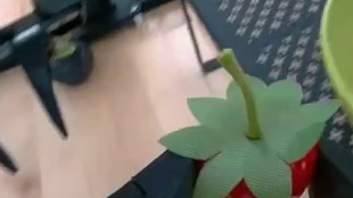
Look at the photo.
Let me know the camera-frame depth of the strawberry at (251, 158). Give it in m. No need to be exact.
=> 0.09 meters
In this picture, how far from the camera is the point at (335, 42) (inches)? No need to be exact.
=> 6 inches
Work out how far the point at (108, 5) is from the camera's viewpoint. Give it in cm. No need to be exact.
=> 53 centimeters
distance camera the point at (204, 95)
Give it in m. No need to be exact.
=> 0.43 meters
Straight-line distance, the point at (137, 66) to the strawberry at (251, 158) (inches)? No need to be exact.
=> 16 inches
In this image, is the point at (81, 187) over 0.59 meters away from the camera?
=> no
